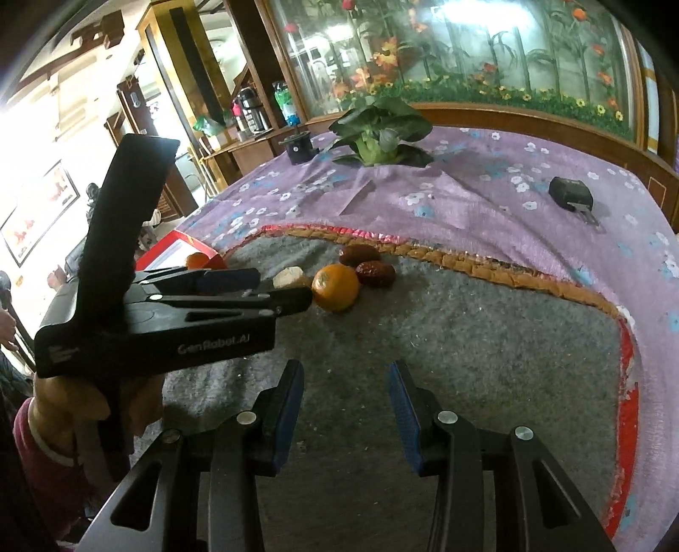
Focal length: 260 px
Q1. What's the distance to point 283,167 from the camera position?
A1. Roughly 52.0 cm

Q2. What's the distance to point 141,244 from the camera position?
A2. Roughly 268.3 cm

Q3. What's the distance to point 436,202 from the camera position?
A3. Roughly 23.9 cm

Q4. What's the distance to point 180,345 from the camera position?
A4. Roughly 8.9 cm

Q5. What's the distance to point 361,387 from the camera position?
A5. Roughly 14.5 cm

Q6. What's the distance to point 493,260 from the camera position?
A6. Roughly 17.1 cm

